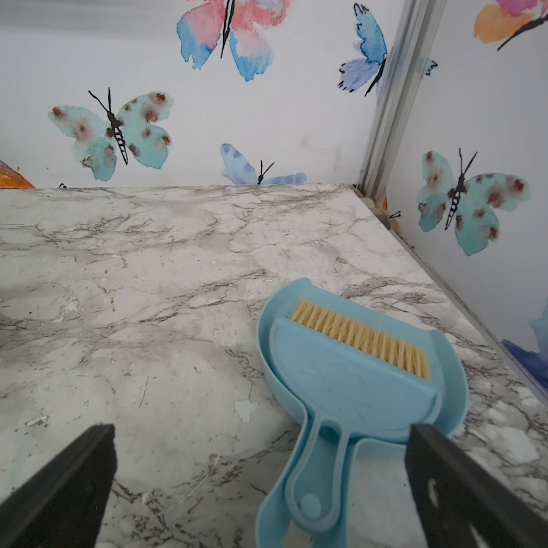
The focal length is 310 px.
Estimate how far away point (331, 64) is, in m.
0.406
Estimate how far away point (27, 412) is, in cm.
18.8
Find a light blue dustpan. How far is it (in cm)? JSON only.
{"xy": [362, 404], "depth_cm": 18.9}
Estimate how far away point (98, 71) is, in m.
0.366
